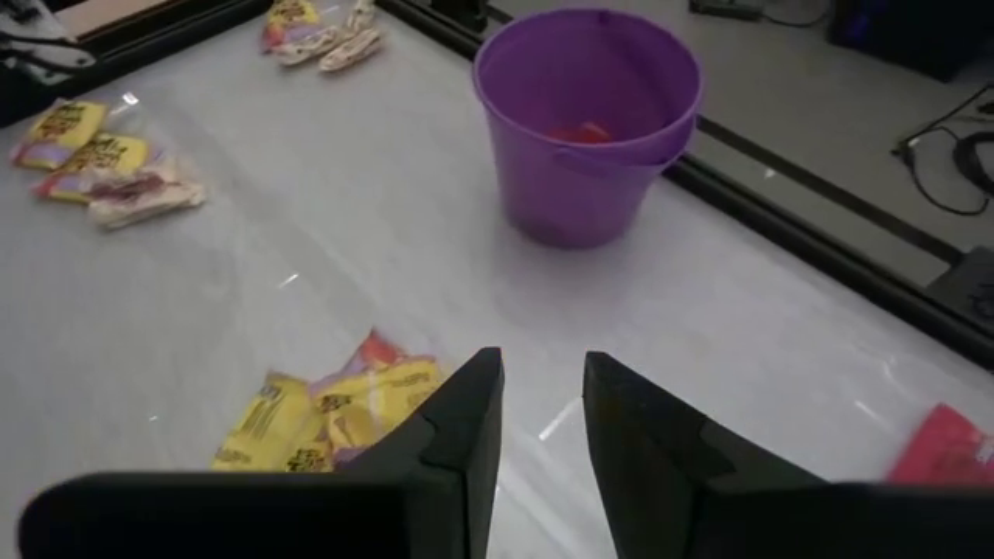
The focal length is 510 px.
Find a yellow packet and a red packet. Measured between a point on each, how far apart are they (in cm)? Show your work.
Yellow packet: pixel (64, 131), depth ≈ 44.4 cm
Red packet: pixel (948, 458), depth ≈ 29.1 cm
Difference in the image plane ≈ 69.0 cm
Depth difference = 44.4 - 29.1 = 15.3 cm
Straight-line distance = √(difference in the image plane² + depth difference²) = √(69.0² + 15.3²) = 70.7 cm
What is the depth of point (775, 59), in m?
1.926
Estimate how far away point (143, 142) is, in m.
0.452
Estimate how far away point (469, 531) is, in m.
0.061
